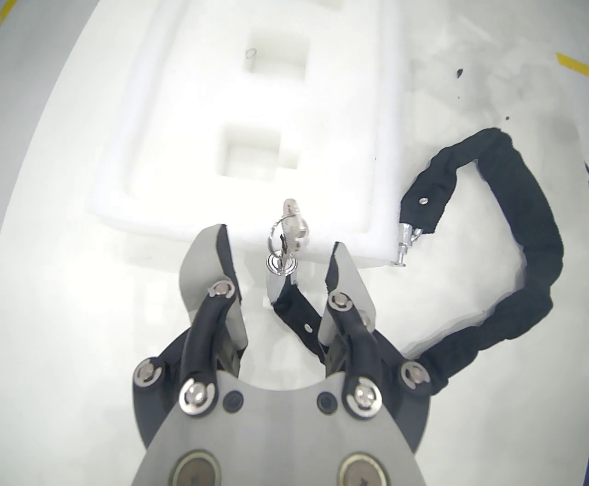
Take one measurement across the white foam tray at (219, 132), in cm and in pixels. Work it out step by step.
Physical size ≈ 20.2 cm
Opposite edges: (118, 114), (400, 133)
Size in pixels = √((400 − 118)² + (133 − 114)²) = 283 px
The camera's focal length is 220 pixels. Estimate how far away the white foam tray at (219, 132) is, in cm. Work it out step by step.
Depth = focal length × physical size / size in pixels = 220 × 20.2 / 283 = 15.7 cm
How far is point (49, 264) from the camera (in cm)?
16.2
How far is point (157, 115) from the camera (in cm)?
15.5
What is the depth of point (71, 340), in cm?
15.4
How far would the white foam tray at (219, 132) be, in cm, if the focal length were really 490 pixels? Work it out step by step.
Depth = focal length × physical size / size in pixels = 490 × 20.2 / 283 = 35.0 cm
